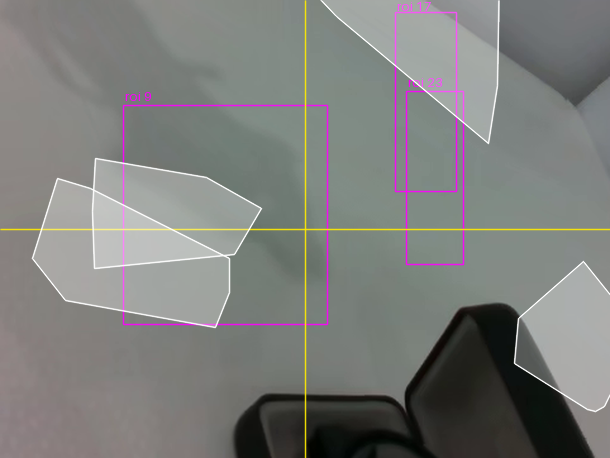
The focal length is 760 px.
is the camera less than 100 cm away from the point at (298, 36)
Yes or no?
Yes

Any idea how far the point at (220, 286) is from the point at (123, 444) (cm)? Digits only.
7.6

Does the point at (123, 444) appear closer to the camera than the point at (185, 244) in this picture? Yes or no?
Yes

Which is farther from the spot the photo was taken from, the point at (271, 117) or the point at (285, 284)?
point at (271, 117)

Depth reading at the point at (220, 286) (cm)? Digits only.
28.8

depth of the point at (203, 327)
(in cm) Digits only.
27.1

